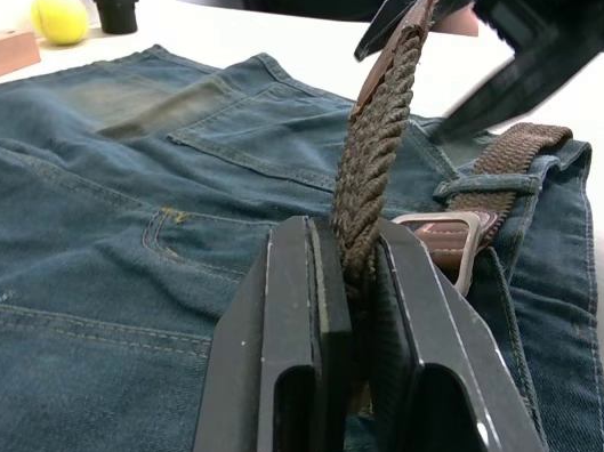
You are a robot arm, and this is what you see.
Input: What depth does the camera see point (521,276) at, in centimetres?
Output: 20.2
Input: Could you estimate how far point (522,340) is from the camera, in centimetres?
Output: 17.5
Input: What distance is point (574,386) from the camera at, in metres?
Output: 0.160
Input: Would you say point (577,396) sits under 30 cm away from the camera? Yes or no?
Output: Yes
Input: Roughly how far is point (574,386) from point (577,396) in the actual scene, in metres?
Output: 0.004
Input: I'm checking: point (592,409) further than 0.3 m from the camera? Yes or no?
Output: No
